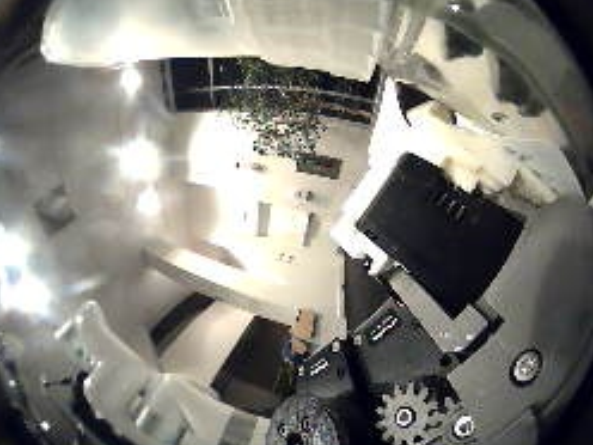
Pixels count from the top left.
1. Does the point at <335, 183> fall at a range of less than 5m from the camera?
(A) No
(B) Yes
(B) Yes
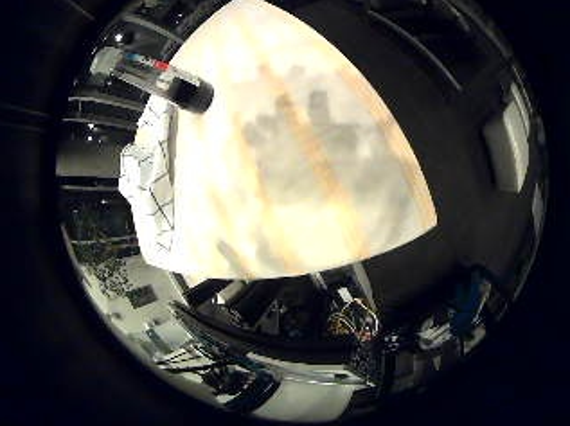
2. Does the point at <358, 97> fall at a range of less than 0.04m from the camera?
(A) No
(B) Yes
(A) No
